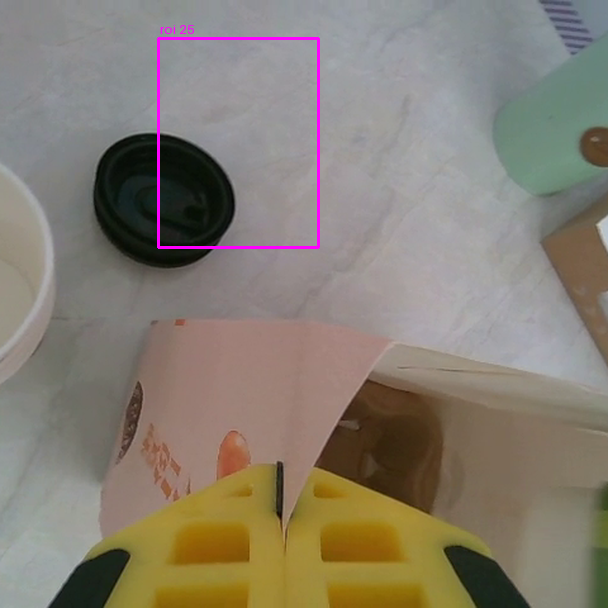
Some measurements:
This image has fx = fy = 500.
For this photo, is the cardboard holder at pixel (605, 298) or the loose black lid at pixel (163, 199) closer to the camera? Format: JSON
{"answer": "loose black lid"}

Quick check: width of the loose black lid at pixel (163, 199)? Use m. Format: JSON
{"answer_m": 0.088}

